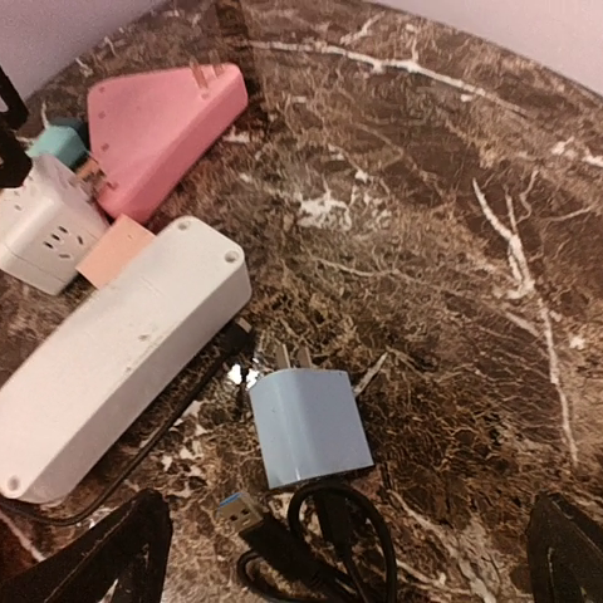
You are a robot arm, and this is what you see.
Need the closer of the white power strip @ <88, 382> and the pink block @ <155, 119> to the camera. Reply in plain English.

The nearer to the camera, of the white power strip @ <88, 382> and the pink block @ <155, 119>, is the white power strip.

